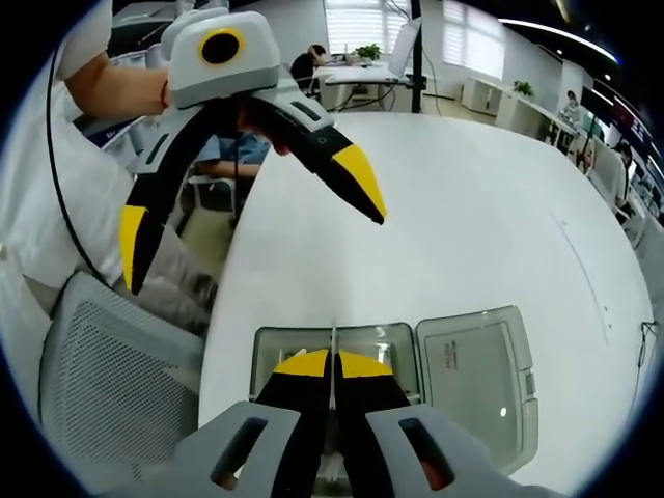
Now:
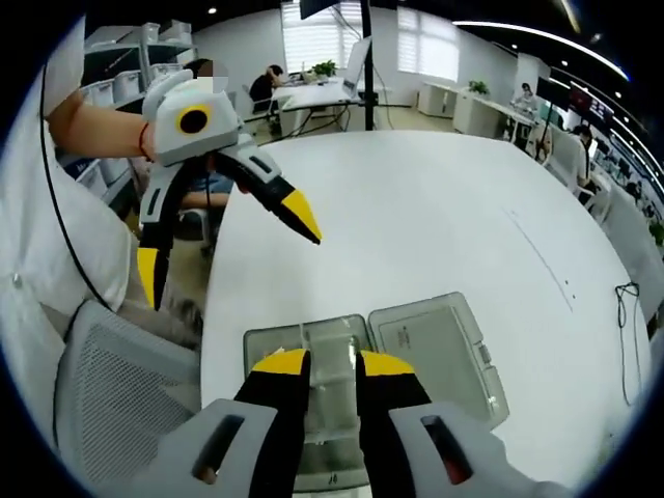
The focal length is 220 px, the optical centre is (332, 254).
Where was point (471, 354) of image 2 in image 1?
[515, 381]
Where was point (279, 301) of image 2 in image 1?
[306, 290]
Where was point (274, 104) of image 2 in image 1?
[315, 82]
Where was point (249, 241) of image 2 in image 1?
[279, 216]
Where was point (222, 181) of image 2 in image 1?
[257, 152]
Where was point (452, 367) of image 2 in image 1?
[494, 395]
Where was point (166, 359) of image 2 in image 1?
[166, 344]
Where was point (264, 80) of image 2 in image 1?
[305, 58]
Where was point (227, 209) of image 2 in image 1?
[258, 177]
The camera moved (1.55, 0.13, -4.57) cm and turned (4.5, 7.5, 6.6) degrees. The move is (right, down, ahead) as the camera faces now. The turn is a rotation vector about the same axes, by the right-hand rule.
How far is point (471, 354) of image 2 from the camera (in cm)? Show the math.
Match in image 1: (515, 381)
Lens distortion: too large to triangulate
Depth by eye ≈ 17.8 cm
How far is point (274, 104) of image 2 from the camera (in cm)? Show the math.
Match in image 1: (315, 82)
Lens distortion: too large to triangulate
Depth by eye ≈ 265.1 cm
